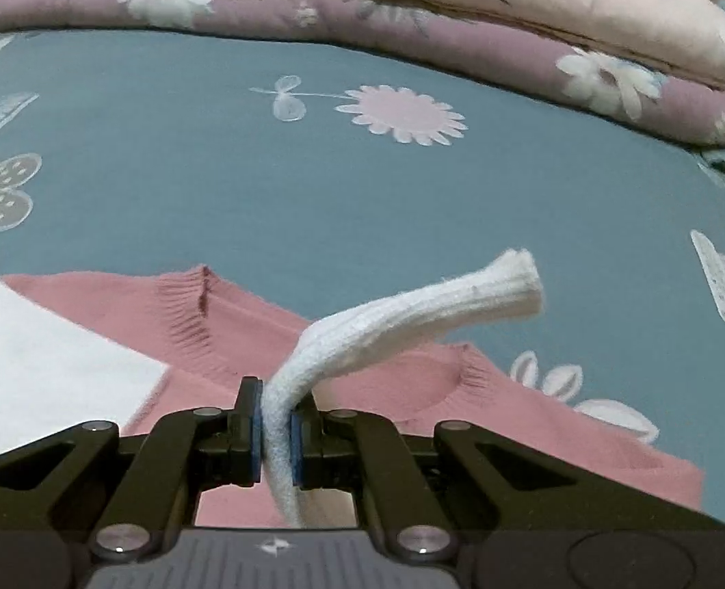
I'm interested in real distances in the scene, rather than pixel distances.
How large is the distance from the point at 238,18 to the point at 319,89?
0.256 metres

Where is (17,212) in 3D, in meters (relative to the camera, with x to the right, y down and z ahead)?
(-0.300, -0.071, 0.372)

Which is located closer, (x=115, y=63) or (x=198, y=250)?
(x=198, y=250)

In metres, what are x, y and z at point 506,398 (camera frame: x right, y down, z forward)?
(0.089, 0.063, 0.299)

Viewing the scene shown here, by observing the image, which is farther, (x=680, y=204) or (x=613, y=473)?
(x=680, y=204)

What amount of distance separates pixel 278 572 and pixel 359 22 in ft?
2.493

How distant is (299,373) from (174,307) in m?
0.221

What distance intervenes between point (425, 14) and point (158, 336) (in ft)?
1.985

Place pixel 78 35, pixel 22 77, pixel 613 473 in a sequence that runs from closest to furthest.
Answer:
pixel 613 473
pixel 22 77
pixel 78 35

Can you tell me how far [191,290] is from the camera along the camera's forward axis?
0.313m

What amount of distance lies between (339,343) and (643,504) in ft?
0.228

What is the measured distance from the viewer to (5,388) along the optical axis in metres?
0.241

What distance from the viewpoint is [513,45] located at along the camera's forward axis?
643 millimetres

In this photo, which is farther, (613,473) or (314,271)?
(314,271)

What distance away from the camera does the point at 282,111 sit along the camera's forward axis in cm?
53.7

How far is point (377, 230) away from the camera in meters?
0.409

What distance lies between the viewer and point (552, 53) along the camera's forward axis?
0.636m

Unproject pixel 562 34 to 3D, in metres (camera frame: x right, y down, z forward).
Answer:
(0.307, -0.366, 0.637)

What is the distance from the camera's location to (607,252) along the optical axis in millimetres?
429

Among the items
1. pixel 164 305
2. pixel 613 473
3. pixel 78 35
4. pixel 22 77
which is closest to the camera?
pixel 613 473

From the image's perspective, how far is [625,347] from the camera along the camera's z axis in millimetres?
349

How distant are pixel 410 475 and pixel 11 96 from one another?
71.8 cm

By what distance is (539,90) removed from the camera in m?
0.666
